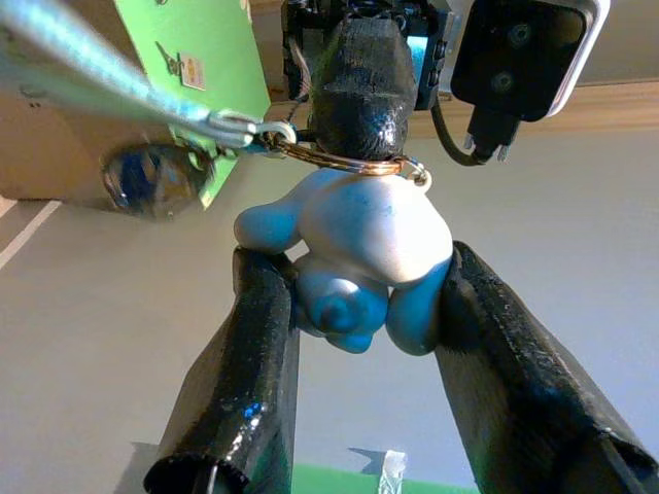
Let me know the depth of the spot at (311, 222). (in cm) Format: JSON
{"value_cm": 8.3}
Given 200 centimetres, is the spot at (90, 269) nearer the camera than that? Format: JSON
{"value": true}
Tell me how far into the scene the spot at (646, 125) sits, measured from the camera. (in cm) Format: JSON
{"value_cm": 85.2}
